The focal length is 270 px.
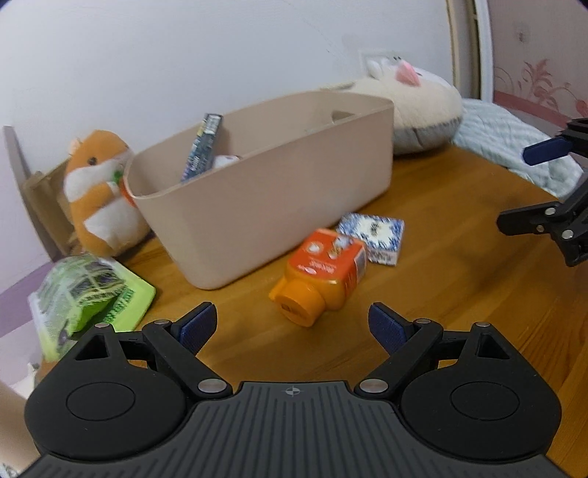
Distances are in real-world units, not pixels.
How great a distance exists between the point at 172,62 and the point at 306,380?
54.2 centimetres

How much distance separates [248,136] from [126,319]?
301mm

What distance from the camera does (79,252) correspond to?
385 millimetres

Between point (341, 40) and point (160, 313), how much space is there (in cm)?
63.9

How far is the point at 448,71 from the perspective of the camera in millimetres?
655

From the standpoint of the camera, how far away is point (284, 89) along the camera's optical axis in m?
0.521

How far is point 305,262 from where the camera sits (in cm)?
21.4

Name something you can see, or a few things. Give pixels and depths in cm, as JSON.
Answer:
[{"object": "blue-and-white patterned packet", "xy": [372, 237], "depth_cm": 24.5}, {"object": "orange hamster plush", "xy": [99, 191], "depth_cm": 26.5}, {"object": "long dark box", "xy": [202, 153], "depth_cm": 30.3}, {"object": "wooden table", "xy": [459, 279], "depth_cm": 21.4}, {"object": "orange bottle", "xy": [319, 274], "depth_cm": 20.2}, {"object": "beige bin", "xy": [264, 206], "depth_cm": 22.5}]

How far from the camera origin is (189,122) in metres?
0.478

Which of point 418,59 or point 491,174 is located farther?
point 418,59

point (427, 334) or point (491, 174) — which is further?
point (491, 174)

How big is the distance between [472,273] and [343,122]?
0.182 meters

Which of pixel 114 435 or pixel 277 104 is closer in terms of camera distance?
pixel 114 435

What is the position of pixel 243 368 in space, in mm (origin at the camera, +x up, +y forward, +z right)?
(-97, 191, -38)

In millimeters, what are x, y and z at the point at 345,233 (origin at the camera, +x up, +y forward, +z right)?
(7, 257, 49)

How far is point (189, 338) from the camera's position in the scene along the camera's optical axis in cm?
10.4

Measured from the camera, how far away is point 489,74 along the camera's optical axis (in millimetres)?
557

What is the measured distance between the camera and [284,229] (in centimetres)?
25.3
